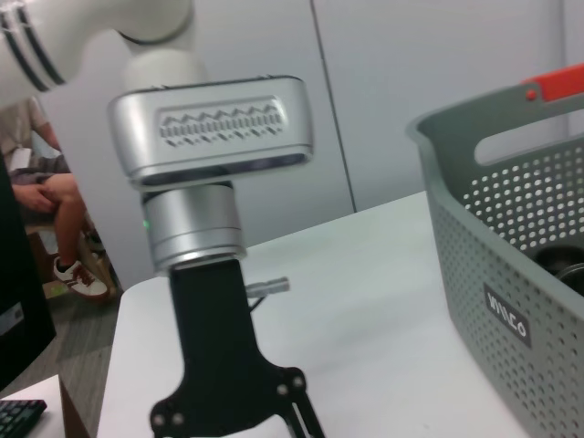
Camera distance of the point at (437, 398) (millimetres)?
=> 444
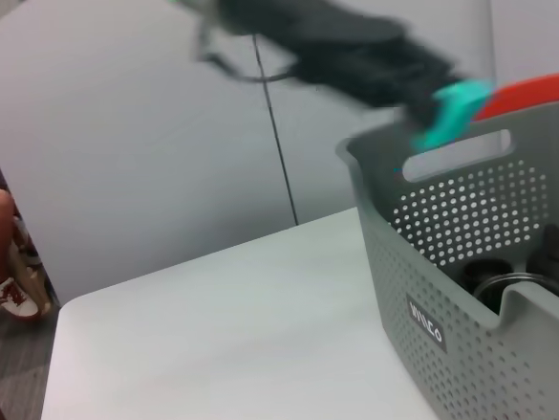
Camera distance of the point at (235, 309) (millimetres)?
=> 667
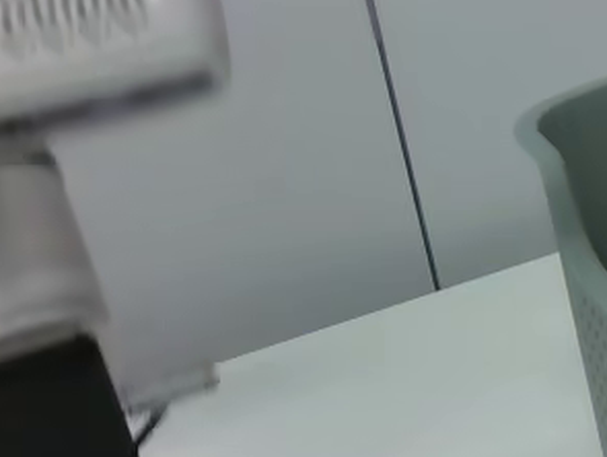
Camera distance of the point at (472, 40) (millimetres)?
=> 852
